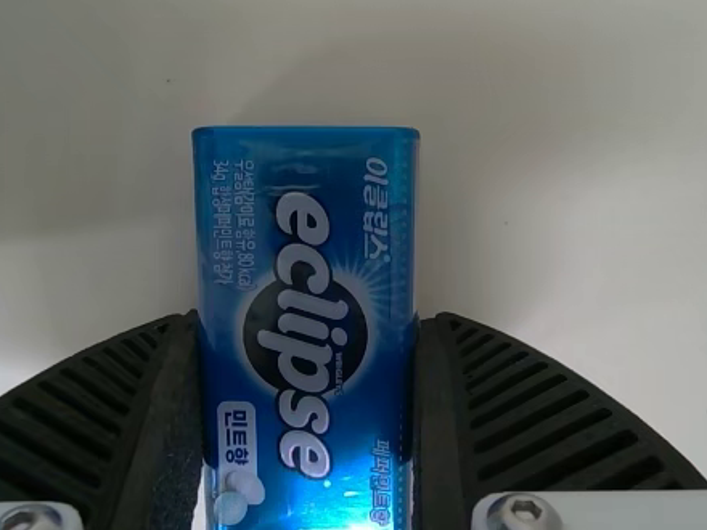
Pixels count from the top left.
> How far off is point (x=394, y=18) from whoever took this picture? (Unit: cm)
About 12.1 cm.
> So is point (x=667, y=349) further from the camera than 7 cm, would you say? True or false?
true
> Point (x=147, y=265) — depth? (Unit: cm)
About 12.4 cm.
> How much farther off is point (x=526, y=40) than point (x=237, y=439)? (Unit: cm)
Around 2.0 cm deeper.
